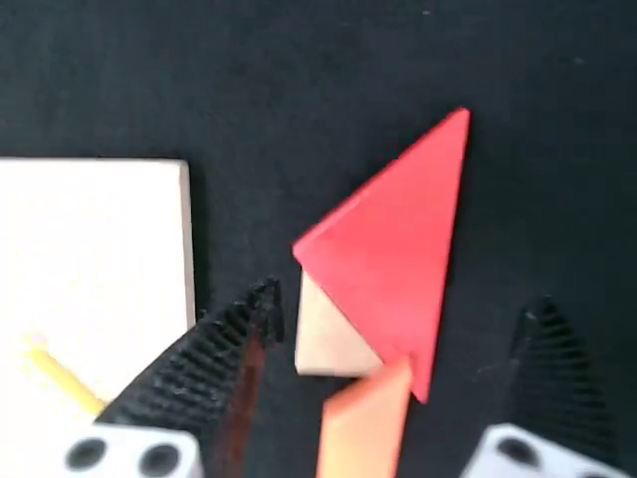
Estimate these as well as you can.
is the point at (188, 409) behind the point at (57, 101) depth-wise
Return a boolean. false
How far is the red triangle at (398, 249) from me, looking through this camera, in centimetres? 13.8
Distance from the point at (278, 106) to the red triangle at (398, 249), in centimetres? 5.8
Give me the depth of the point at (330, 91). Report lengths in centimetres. 13.8
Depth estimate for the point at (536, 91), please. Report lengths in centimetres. 13.5
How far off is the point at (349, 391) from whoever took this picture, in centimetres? 15.6
